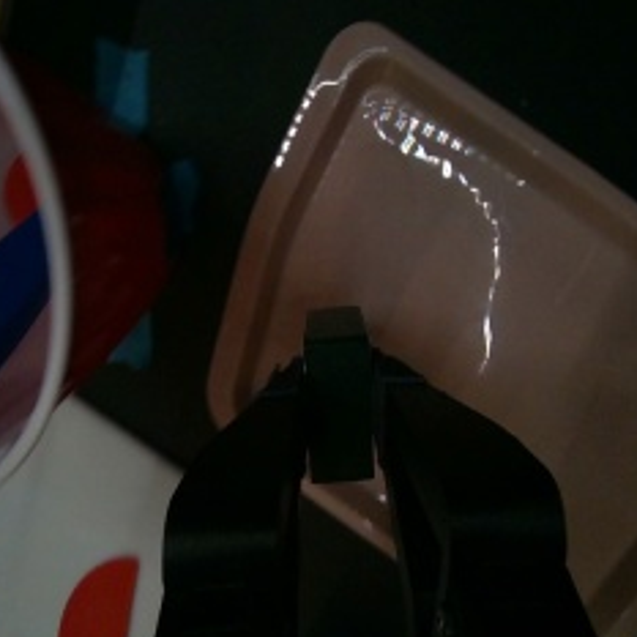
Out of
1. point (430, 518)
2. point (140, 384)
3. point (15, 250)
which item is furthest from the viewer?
point (140, 384)

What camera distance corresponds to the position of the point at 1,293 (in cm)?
12.9

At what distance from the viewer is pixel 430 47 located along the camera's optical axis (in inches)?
6.88

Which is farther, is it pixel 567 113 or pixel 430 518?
pixel 567 113

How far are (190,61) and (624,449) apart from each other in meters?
0.23

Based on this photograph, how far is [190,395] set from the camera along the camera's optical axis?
0.679 ft

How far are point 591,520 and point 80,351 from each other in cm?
21.6

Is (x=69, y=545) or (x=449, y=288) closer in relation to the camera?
(x=449, y=288)

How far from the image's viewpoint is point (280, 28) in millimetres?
180

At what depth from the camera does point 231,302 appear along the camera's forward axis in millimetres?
188

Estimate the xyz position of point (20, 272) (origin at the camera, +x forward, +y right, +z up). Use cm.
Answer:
(13.4, -9.5, 1.1)

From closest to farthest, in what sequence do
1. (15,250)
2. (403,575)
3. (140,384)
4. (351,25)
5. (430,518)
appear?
1. (430,518)
2. (403,575)
3. (15,250)
4. (351,25)
5. (140,384)

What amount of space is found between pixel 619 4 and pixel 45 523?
319 millimetres

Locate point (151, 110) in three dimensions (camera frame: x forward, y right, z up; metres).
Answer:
(0.190, -0.074, 0.069)

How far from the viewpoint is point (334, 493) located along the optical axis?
7.74 inches

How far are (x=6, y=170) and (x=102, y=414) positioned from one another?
0.321 feet

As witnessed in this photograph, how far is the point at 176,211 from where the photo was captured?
18.8 cm

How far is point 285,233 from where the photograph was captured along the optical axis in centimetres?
18.6

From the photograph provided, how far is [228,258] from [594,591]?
0.21 meters

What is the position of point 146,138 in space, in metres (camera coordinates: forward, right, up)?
(0.191, -0.077, 0.060)

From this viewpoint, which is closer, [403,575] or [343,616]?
[403,575]

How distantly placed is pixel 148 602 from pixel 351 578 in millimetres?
108

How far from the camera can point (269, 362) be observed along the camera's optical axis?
199 millimetres
